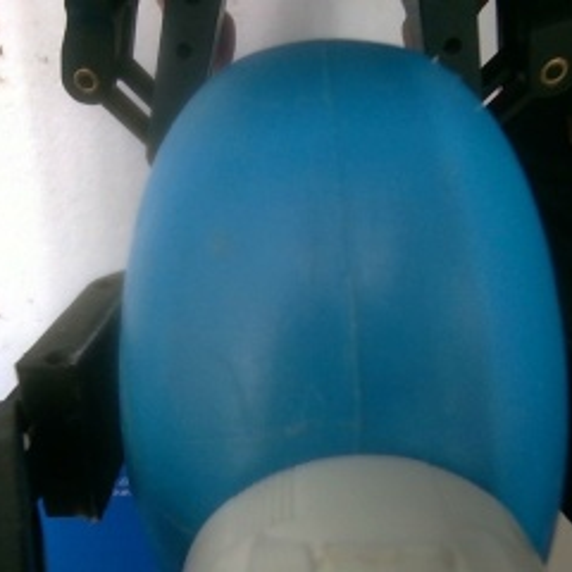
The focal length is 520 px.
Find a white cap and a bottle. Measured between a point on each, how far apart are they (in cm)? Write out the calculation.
White cap: at (365, 520), depth ≈ 5.3 cm
Bottle: at (342, 296), depth ≈ 6.2 cm
Gap across the image ≈ 2.3 cm
Depth gap = 6.2 - 5.3 = 0.9 cm
Total distance = √(gap across the image² + depth gap²) = √(2.3² + 0.9²) = 2.5 cm
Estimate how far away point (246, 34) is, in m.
0.228
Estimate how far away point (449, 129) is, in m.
0.068
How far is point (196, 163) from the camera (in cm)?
7.0
